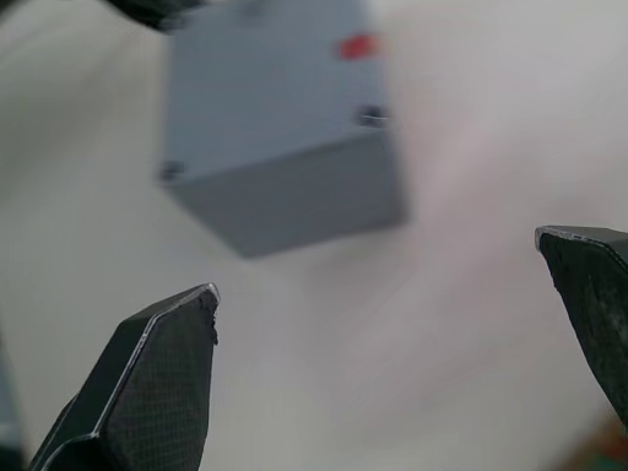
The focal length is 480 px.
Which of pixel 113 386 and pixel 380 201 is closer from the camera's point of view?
pixel 113 386

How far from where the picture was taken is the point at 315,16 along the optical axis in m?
0.156

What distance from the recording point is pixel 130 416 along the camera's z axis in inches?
2.59

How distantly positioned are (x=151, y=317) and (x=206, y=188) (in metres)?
0.072

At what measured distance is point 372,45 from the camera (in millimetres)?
144

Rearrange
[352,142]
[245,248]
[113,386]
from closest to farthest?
1. [113,386]
2. [352,142]
3. [245,248]

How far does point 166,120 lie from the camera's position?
0.154 metres

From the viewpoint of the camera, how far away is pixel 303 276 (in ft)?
0.585

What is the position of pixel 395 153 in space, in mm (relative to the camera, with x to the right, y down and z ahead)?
(24, -24, 140)

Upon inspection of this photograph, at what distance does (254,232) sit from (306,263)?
0.024 meters

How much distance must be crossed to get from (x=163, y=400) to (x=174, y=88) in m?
0.114

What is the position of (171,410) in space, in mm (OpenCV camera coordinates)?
(-22, 27, 76)

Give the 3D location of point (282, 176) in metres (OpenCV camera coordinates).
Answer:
(-0.009, -0.017, 0.142)

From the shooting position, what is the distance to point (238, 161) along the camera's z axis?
137mm

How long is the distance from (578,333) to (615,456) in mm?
61

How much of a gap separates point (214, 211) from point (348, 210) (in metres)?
0.044

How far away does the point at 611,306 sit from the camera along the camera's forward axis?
7.4 cm

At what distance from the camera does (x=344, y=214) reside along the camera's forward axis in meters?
0.166

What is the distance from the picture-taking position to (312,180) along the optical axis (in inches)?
5.78

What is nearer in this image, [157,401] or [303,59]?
[157,401]

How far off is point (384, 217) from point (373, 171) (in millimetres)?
29

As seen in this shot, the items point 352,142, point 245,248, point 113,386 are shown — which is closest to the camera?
point 113,386
